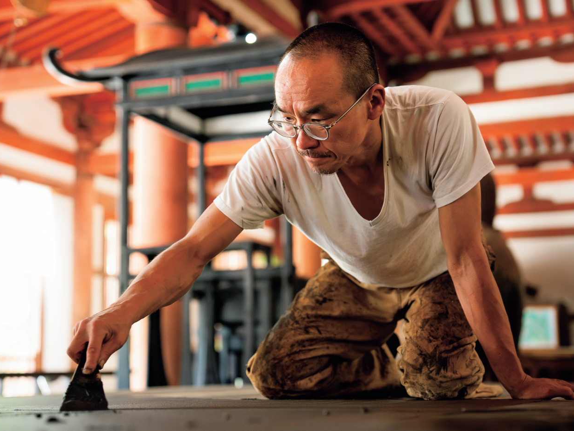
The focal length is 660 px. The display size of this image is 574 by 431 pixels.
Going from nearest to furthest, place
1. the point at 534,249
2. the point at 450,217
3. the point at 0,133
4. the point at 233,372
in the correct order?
the point at 450,217, the point at 233,372, the point at 0,133, the point at 534,249

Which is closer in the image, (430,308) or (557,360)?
(430,308)

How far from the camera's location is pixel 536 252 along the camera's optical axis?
452 inches

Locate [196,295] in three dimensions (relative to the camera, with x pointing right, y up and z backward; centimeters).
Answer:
(-53, -47, -387)

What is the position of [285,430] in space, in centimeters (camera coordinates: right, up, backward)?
(0, -29, -89)

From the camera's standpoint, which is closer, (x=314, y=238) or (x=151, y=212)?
(x=314, y=238)

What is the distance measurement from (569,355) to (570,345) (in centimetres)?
625

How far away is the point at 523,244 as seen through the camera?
454 inches

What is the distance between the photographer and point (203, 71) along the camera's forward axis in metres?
3.61

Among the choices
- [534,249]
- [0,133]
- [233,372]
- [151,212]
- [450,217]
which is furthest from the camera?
[534,249]

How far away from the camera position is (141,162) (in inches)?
201

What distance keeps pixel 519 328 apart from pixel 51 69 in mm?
2780

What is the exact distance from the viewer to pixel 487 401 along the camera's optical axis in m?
1.37

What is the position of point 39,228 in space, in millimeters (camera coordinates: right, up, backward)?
(-3232, -172, -8579)

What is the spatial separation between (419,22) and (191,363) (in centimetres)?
425

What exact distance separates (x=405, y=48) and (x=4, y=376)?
17.6ft

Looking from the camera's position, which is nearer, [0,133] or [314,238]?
[314,238]

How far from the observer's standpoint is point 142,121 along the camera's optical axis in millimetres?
5182

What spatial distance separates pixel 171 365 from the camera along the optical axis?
478cm

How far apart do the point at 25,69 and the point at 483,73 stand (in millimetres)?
4986

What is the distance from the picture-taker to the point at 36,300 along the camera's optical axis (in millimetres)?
8571

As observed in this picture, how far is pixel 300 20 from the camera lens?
6.17 m

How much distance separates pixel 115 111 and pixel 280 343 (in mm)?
7083
